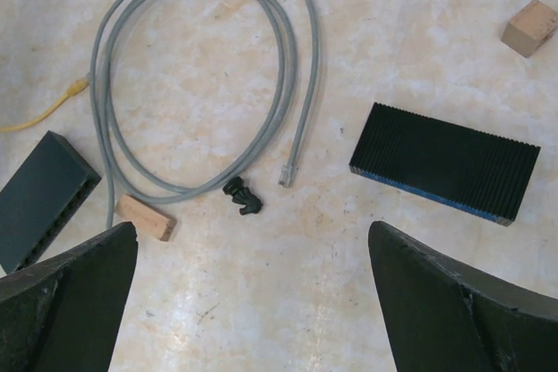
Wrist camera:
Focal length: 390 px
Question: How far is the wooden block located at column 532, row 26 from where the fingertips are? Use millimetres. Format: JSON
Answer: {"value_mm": 333}

